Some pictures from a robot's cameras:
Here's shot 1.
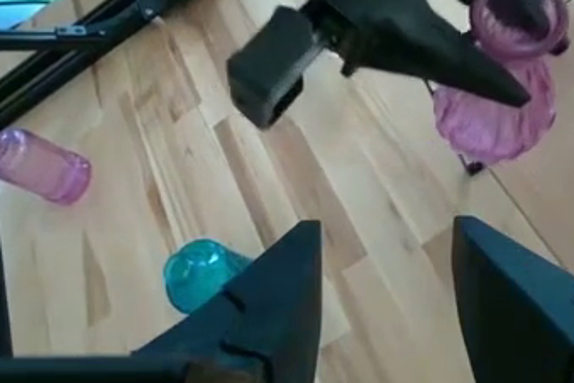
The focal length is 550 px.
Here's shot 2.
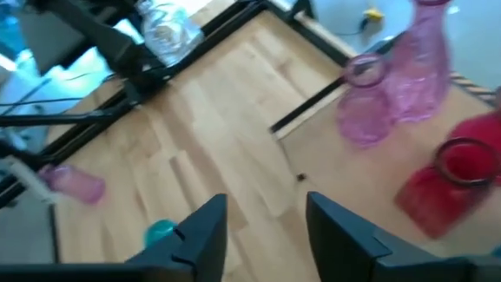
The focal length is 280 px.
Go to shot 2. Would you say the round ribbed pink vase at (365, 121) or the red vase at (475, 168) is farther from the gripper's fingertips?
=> round ribbed pink vase
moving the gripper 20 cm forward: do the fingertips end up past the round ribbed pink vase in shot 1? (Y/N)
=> Y
